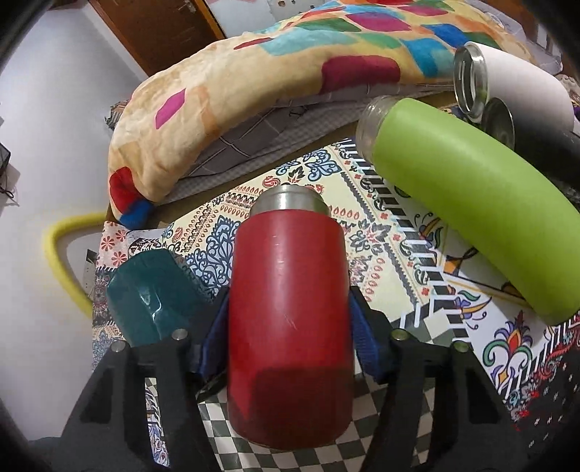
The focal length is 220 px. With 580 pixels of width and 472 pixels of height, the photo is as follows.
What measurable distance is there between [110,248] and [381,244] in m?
0.55

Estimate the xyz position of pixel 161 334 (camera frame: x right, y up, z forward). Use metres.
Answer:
(-0.067, -0.053, 0.093)

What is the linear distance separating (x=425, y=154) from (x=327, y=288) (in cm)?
8.3

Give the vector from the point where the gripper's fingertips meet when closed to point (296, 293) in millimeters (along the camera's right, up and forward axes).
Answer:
(3, 12, -47)

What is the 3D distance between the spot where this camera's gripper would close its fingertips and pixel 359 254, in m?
0.05

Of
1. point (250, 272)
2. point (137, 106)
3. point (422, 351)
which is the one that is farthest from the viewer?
point (137, 106)

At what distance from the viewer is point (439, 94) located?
36.4 cm

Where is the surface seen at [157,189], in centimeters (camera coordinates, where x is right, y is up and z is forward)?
(-27.9, 9.3, 40.2)

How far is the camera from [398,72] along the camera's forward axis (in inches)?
11.61

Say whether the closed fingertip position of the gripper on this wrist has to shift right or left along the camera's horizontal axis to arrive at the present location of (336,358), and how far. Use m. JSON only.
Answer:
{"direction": "right", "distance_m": 0.018}

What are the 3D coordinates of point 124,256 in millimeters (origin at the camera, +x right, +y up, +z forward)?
(-379, -51, 406)

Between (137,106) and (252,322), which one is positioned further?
(137,106)

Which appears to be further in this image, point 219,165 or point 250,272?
point 219,165

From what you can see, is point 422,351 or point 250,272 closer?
point 422,351

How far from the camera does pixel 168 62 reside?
1546 mm

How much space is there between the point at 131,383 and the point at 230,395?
0.142 ft

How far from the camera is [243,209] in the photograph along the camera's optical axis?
18.6 centimetres

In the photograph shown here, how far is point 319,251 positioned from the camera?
9.4 cm

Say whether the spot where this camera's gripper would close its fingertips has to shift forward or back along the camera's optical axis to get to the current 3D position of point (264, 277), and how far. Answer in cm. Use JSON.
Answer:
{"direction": "back", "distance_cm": 4.2}

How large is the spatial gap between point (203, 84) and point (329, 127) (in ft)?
0.87

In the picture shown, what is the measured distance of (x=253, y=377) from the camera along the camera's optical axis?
0.233 ft

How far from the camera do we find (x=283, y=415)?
6.2cm

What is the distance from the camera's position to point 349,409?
0.234 feet

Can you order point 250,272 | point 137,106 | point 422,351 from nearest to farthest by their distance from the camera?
point 422,351, point 250,272, point 137,106

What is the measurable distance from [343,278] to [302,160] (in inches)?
4.86

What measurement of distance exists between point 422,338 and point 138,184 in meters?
0.54

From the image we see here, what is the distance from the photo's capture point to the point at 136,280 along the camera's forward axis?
0.344ft
